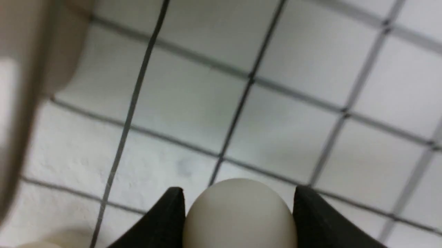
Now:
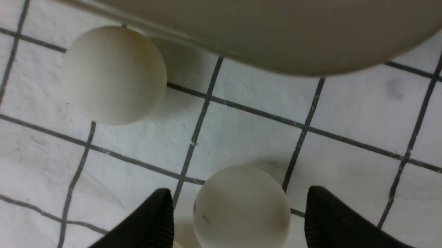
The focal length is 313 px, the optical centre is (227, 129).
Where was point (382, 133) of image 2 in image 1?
hidden
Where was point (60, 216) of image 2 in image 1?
out of view
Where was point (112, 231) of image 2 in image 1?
on the gripper
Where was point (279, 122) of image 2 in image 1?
[78, 197]
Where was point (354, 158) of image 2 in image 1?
hidden
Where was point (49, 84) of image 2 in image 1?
out of view
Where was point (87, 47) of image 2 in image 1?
out of view
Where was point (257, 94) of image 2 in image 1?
[55, 171]
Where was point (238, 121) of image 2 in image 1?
[38, 196]
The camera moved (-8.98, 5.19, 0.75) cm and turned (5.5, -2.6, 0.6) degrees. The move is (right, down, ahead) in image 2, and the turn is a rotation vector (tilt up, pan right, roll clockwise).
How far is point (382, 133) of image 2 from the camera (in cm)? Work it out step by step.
Same point in image 1: hidden, so can't triangulate
Estimated depth ≈ 14.4 cm
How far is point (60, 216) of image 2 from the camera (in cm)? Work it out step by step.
Same point in image 1: out of view, so can't triangulate
Estimated depth ≈ 15.3 cm
